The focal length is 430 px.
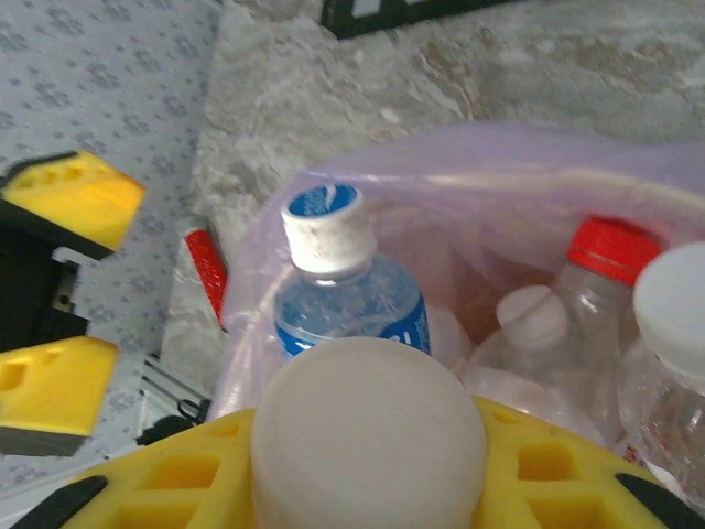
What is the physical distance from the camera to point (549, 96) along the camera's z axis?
1.383ft

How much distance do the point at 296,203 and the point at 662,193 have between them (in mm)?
111

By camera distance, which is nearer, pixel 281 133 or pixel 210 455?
pixel 210 455

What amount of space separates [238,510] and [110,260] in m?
0.831

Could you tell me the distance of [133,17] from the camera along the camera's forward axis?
742 millimetres

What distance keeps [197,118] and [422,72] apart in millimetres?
530

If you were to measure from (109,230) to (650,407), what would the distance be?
25.2 cm

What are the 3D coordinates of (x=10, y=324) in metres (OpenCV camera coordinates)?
(-0.167, 0.029, 0.207)

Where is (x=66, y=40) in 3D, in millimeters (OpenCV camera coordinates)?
(-455, -356, 674)

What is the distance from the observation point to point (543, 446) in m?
0.071

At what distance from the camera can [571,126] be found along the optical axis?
406 mm

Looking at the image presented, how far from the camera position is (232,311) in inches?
8.00

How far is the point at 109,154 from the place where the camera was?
0.746 meters

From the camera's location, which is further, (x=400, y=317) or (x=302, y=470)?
(x=400, y=317)

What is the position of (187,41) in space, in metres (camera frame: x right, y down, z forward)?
(-0.320, -0.431, 0.821)

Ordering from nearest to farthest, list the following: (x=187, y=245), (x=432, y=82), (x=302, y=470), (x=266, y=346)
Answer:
1. (x=302, y=470)
2. (x=266, y=346)
3. (x=432, y=82)
4. (x=187, y=245)

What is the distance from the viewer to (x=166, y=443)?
0.239ft

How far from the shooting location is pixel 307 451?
0.216 feet

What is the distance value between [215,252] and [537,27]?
21.68 inches

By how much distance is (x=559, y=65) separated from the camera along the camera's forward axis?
0.418 metres

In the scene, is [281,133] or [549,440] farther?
[281,133]

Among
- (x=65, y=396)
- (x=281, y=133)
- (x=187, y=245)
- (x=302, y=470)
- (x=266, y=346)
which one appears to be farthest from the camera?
(x=187, y=245)

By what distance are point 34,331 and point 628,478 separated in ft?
0.839
